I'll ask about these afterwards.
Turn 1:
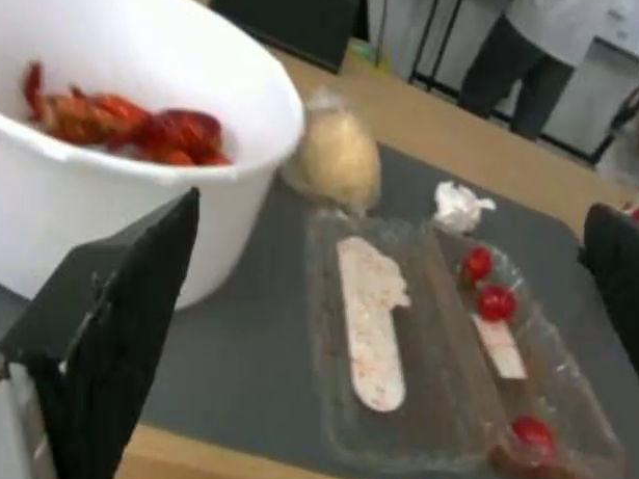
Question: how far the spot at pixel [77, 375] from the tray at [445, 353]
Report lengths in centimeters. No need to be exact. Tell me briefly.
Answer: 31cm

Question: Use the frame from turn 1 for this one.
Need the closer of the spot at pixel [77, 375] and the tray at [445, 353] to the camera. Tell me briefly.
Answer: The spot at pixel [77, 375] is nearer.

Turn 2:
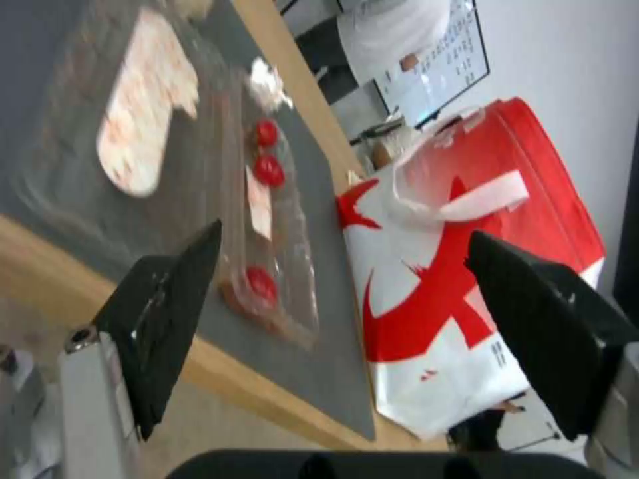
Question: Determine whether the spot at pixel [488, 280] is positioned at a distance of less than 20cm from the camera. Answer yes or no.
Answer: yes

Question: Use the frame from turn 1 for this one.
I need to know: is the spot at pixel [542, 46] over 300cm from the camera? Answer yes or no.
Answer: no

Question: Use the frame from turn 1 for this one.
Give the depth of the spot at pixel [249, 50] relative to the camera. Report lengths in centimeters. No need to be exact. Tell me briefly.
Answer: It's about 40cm away.

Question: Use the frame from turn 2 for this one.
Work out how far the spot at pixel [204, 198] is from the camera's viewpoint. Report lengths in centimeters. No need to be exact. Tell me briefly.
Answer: 25cm, roughly.

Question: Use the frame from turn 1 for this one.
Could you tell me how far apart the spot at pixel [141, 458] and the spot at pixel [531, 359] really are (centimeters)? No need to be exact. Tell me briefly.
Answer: 30cm or so.

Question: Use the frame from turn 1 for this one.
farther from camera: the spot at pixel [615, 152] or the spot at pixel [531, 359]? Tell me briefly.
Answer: Looks like the spot at pixel [615, 152].

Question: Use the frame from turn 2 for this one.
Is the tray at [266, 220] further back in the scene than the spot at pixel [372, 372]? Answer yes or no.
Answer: no

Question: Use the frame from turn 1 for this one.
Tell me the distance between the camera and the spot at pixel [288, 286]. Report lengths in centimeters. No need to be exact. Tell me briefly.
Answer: 37cm.

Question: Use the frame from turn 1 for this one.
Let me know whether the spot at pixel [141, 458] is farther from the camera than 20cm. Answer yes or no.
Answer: yes

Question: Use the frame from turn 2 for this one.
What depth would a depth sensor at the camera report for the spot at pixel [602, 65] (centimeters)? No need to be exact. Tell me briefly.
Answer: Around 277cm.

